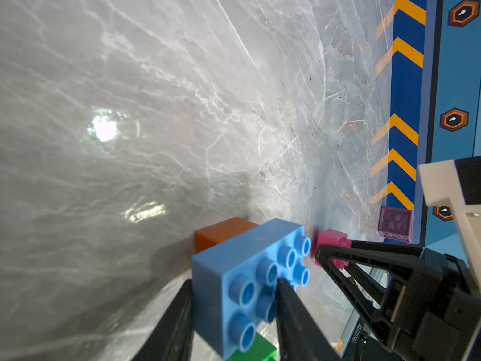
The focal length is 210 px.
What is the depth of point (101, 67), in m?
0.076
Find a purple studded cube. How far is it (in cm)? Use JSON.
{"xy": [396, 223], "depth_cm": 45.4}
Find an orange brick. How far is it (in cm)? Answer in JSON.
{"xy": [219, 231], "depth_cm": 11.2}
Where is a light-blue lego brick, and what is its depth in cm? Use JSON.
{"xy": [236, 267], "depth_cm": 7.8}
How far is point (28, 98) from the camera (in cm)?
6.3
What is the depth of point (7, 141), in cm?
6.1
